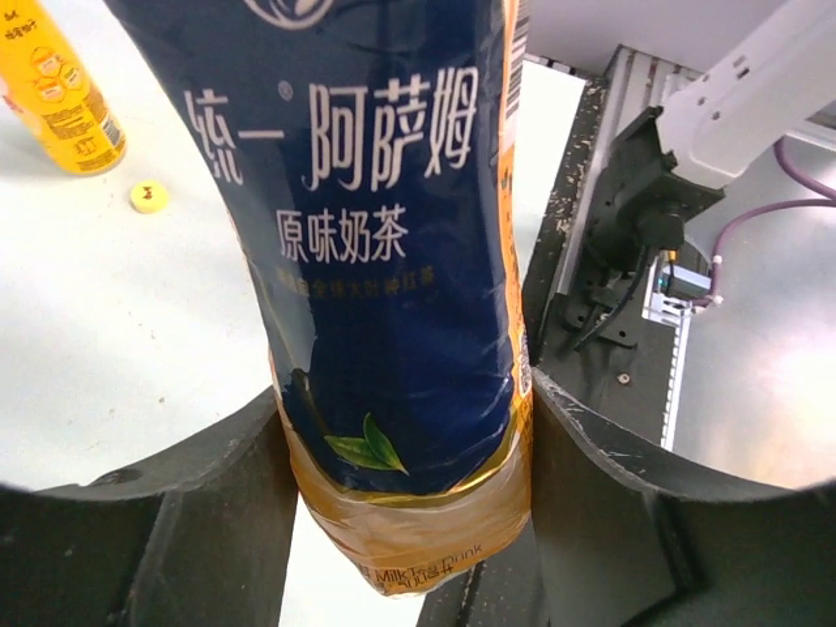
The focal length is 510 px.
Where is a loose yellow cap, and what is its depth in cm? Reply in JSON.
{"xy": [149, 196], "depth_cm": 47.6}
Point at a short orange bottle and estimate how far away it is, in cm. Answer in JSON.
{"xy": [65, 98], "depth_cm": 41.8}
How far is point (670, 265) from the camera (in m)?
0.502
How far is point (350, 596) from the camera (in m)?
0.364
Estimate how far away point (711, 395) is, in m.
0.454
